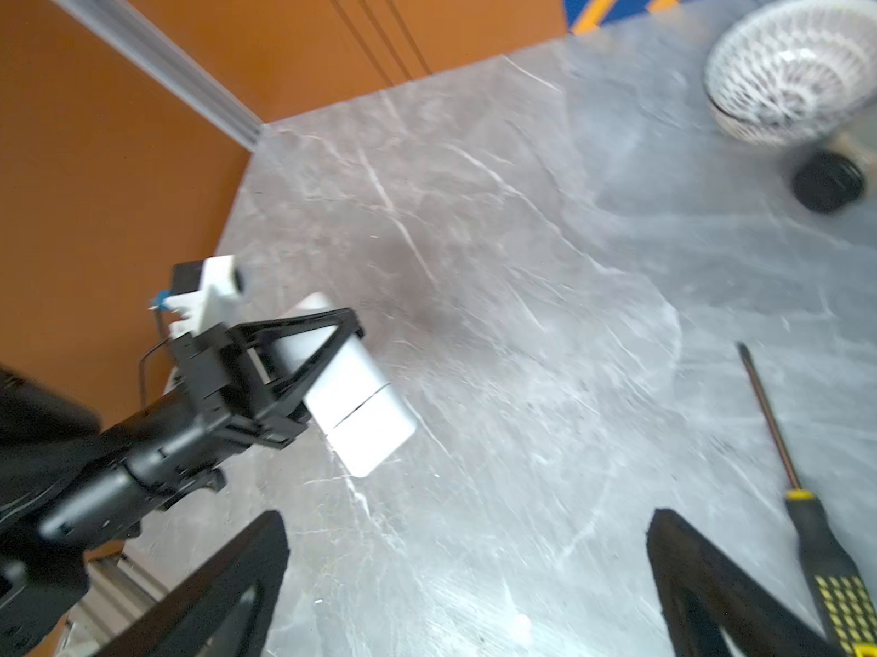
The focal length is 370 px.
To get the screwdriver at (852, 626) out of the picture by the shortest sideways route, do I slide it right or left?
Right
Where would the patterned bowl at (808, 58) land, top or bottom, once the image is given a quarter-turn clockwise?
Bottom
